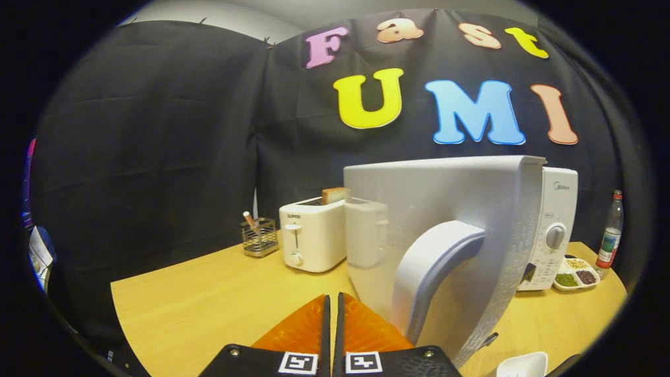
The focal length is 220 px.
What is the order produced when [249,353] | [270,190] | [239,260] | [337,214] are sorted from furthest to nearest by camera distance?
[270,190], [239,260], [337,214], [249,353]

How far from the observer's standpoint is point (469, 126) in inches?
24.15

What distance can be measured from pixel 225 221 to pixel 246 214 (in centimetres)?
47.8

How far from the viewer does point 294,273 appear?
437mm

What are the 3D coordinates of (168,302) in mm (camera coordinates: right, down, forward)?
(-354, 257, 282)

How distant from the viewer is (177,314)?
25.0cm

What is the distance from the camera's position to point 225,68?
34.09 inches

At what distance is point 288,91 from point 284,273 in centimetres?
96.4

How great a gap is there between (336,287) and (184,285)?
1.205ft

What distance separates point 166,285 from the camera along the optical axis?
1.182 feet

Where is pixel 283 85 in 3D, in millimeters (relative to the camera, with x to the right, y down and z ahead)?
(-265, -629, 992)

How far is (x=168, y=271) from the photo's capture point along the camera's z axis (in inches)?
17.56

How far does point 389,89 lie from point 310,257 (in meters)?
0.759

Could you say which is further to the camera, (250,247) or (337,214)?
(250,247)

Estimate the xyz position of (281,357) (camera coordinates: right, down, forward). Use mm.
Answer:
(-21, 72, 55)

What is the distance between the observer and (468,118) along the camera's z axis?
61.3 centimetres

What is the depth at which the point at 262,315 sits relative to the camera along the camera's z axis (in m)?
0.277

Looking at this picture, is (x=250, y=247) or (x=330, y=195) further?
(x=250, y=247)

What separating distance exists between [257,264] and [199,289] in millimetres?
173

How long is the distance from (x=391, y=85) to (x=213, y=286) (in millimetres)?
953

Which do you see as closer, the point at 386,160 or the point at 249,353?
the point at 249,353

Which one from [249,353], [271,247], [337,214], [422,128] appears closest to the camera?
[249,353]

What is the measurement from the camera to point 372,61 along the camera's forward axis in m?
0.796
